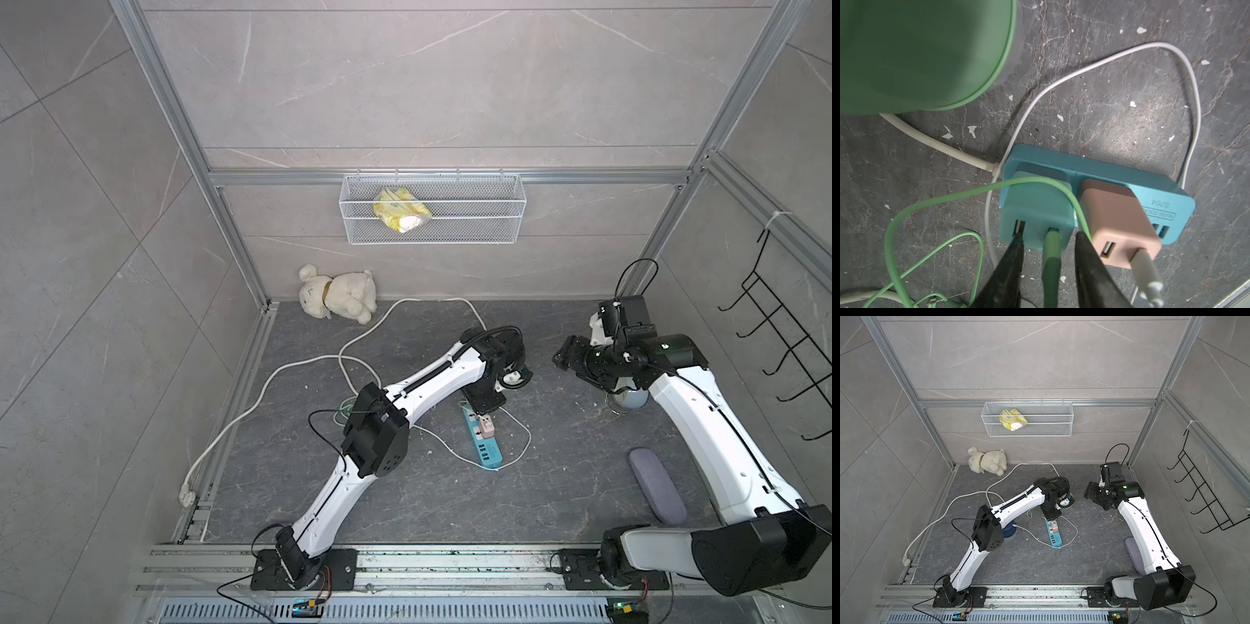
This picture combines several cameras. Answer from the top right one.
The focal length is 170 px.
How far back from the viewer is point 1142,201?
13.6 centimetres

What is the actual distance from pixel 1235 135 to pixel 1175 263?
14.5 cm

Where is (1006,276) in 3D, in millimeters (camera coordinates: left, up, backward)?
(15, -45, -71)

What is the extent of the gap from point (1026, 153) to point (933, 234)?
5.87 inches

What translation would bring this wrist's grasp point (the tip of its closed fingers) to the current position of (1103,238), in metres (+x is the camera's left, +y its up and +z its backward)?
(-0.031, 0.002, -0.001)

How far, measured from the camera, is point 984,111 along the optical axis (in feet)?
0.47

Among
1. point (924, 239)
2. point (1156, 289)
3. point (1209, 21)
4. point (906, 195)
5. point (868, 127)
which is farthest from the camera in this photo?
point (924, 239)

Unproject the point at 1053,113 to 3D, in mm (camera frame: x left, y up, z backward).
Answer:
(-8, 32, -143)

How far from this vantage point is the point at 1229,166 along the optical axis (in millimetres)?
154

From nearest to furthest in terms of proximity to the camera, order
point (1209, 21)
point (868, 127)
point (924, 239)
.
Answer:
point (1209, 21) < point (868, 127) < point (924, 239)

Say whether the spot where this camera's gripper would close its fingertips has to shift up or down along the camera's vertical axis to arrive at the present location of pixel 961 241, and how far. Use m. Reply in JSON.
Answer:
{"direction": "down", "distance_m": 0.044}

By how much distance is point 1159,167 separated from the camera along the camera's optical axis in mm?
156

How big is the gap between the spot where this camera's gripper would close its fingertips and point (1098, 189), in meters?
0.05

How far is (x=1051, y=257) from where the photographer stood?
0.08 metres

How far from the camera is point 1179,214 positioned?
0.14 meters

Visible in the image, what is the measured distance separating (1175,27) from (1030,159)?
13.7 centimetres

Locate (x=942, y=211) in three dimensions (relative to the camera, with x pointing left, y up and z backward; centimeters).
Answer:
(10.6, -5.6, -18.5)

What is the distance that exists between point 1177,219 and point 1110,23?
0.493 ft

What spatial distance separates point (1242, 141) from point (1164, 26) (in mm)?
118

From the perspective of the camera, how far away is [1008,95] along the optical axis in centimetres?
13.9

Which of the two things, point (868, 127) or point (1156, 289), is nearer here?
point (1156, 289)

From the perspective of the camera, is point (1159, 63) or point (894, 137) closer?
point (1159, 63)

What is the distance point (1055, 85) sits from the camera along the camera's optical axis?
0.12 m

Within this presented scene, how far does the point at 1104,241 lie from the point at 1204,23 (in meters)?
0.16

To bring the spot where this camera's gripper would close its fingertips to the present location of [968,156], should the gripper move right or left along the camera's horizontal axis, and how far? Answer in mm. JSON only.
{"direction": "left", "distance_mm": 71}

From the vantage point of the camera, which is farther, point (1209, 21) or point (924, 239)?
point (924, 239)

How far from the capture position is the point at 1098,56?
0.414ft
